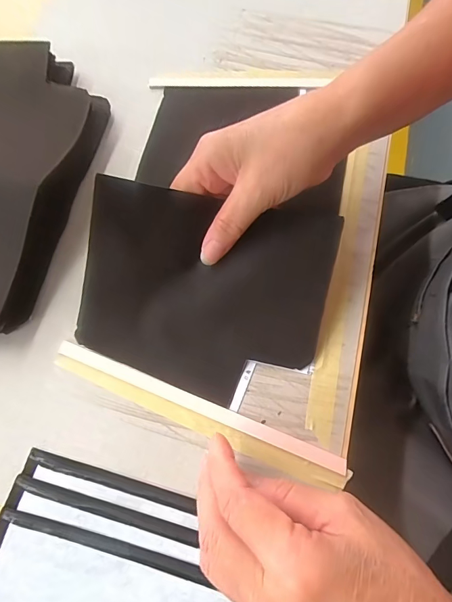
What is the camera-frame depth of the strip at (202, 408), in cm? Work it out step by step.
Edge pixels: (60, 346), (346, 468)
Real size across the view ≈ 21.8 cm
Size in the image = √((346 - 60)² + (468 - 346)²) = 311 px
Focal length ≈ 380 px
Distance = focal length · real size / size in the image = 380 · 21.8 / 311 = 26.6 cm
